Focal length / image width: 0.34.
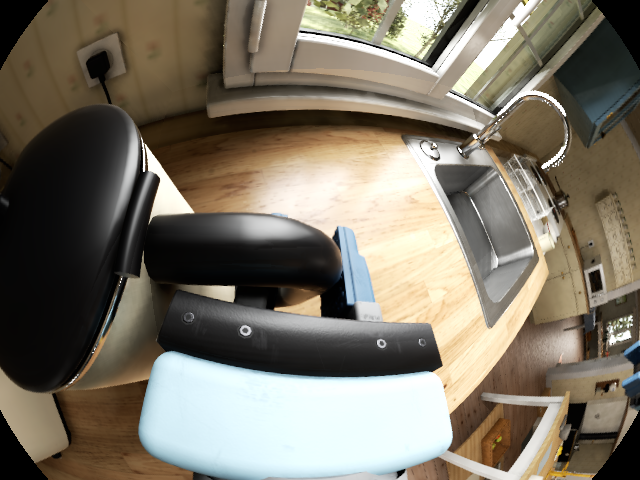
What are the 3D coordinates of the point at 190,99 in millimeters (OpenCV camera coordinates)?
(-256, -278, 315)

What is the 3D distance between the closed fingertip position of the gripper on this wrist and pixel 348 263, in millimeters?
39

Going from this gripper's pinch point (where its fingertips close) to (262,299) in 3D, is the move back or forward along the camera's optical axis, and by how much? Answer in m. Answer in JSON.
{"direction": "back", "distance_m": 0.059}

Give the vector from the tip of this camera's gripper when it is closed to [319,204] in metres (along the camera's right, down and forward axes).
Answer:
(0.008, -0.057, 0.203)

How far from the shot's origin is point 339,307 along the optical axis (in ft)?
0.290

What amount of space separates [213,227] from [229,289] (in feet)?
0.401

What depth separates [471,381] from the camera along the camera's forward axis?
29.3 centimetres

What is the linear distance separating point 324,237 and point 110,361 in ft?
0.281

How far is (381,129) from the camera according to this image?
46.0 cm

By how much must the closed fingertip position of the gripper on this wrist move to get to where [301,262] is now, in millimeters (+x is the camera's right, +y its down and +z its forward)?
(3, 4, -67)

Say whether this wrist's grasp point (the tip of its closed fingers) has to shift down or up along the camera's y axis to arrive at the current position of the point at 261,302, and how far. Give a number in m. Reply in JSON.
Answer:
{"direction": "down", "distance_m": 0.019}

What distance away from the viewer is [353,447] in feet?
0.121

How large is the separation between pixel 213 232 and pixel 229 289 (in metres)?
0.122

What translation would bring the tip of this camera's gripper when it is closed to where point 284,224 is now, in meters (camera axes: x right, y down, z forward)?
(-0.002, -0.007, -0.066)

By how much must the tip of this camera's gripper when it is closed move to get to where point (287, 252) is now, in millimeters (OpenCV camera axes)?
(-1, 1, -69)

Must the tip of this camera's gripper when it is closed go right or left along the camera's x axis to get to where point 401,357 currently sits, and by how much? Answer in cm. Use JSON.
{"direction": "right", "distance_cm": 3.6}

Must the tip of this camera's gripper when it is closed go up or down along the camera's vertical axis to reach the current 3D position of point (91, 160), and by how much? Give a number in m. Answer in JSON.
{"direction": "up", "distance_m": 0.026}

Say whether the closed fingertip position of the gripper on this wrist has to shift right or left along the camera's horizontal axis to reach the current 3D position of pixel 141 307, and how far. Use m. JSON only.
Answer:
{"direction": "left", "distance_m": 0.047}

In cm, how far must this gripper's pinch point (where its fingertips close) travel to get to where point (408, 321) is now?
25.8

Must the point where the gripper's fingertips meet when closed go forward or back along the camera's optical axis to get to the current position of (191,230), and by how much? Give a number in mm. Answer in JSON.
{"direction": "back", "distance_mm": 76}
